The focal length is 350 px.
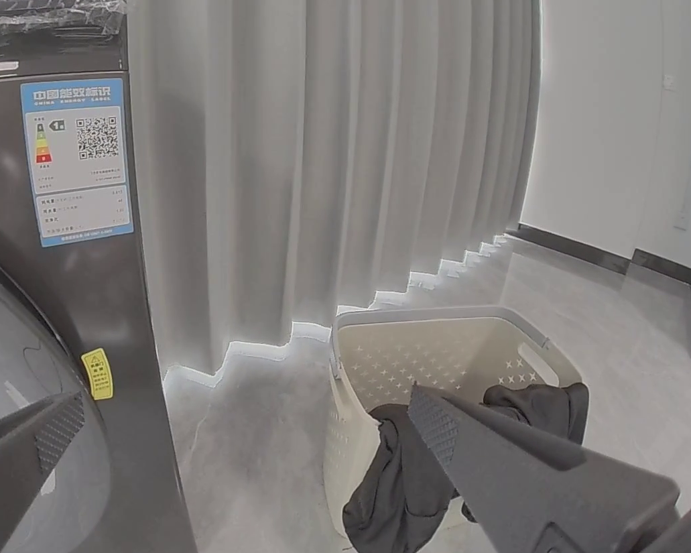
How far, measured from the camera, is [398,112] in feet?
3.467

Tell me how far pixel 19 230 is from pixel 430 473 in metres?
0.467

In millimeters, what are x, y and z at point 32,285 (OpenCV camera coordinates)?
(-209, 14, 176)

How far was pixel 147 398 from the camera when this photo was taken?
282mm

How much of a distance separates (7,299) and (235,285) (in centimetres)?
79.2

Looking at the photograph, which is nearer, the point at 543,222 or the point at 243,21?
the point at 243,21

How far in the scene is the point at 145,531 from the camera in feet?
1.192

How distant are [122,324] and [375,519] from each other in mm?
401

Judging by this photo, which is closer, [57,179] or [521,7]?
[57,179]

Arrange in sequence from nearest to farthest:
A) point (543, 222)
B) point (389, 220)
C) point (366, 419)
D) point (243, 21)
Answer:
point (366, 419) → point (243, 21) → point (389, 220) → point (543, 222)

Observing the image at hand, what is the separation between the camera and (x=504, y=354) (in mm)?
698

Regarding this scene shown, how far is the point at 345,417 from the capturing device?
500mm

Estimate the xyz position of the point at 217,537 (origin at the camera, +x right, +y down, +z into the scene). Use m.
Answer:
(-0.194, 0.485, 0.536)

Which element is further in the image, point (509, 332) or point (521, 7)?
point (521, 7)

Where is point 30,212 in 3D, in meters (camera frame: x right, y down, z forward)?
(-0.197, -0.035, 0.158)

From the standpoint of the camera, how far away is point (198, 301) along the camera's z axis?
2.558ft

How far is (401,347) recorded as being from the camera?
68.7 centimetres

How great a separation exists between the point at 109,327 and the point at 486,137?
1693 millimetres

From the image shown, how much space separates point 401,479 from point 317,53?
2.938 feet

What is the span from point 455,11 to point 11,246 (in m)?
1.486

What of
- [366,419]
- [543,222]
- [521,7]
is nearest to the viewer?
[366,419]

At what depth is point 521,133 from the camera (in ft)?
6.111

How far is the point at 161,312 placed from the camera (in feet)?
2.530
